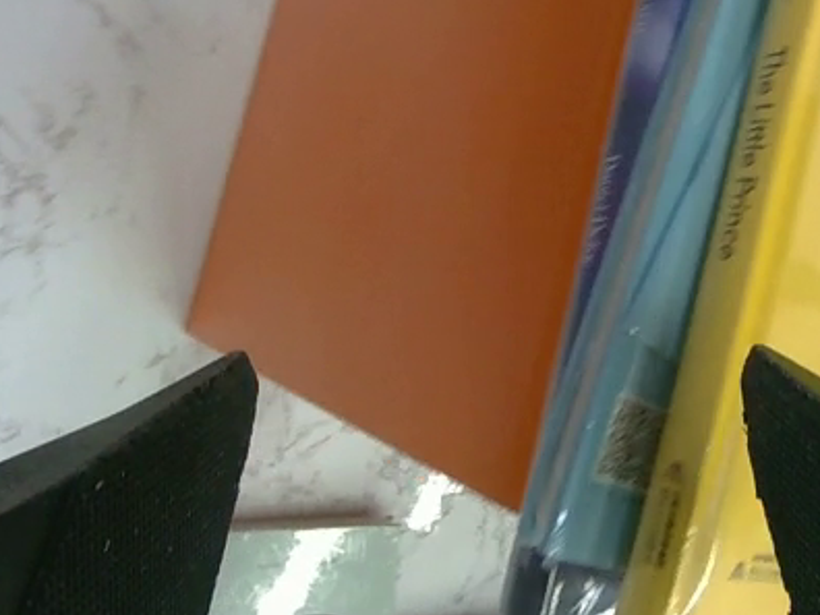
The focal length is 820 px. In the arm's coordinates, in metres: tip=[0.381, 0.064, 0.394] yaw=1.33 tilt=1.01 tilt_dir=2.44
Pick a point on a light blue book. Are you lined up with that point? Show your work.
Light blue book: pixel (618, 384)
Going straight down, the gripper lands at: (113, 285)
Offset right in the image ~ 0.039 m
Offset up in the image ~ -0.009 m
Image right, in the arm's axes = (cos(yaw), sin(yaw)) = (cos(1.33), sin(1.33)) = (0.238, 0.971)
Image up, in the arm's axes = (-sin(yaw), cos(yaw)) = (-0.971, 0.238)
Move = offset right * image right + offset up * image up = 0.039 * (0.238, 0.971) + (-0.009) * (-0.971, 0.238) = (0.018, 0.036) m
New position = tip + move = (0.381, 0.064) + (0.018, 0.036) = (0.399, 0.100) m
Distance to move = sqrt(0.018**2 + 0.036**2) = 0.040 m
Lined up (within 0.02 m)? 0.040 >= 0.02, so no
